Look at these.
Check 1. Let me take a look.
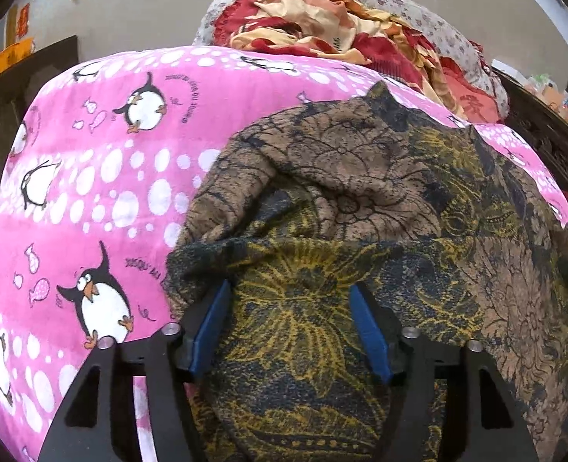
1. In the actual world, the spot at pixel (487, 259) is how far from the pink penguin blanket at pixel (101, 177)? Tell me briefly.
Straight line: 10.9 inches.
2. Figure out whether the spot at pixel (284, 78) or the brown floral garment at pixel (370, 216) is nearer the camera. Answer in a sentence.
It's the brown floral garment at pixel (370, 216).
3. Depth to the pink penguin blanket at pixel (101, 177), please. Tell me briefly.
About 4.8 inches from the camera.
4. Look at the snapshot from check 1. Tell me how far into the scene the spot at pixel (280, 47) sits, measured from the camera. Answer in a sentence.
It's 10.5 inches away.
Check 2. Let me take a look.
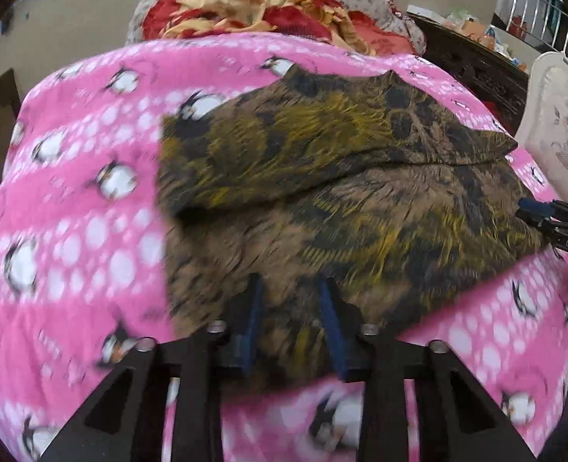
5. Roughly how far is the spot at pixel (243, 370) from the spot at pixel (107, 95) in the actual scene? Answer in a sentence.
That's roughly 11.0 inches.
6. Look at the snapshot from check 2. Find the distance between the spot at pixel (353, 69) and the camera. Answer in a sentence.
Its depth is about 11.0 inches.
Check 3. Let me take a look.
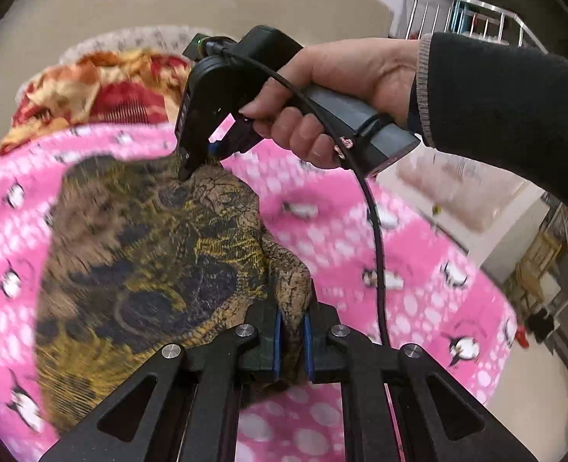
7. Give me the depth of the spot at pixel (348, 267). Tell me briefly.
Depth: 10.6 inches.
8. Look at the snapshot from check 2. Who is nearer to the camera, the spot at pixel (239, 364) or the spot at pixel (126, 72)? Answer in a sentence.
That would be the spot at pixel (239, 364).
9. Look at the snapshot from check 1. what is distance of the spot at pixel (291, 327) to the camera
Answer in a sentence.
I'd say 4.2 inches.
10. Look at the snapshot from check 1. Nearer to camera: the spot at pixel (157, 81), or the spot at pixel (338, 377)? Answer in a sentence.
The spot at pixel (338, 377) is closer to the camera.
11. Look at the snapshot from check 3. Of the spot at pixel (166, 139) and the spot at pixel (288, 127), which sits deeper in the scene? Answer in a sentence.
It's the spot at pixel (166, 139).
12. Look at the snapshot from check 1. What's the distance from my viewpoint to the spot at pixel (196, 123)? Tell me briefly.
Estimated at 5.6 inches.
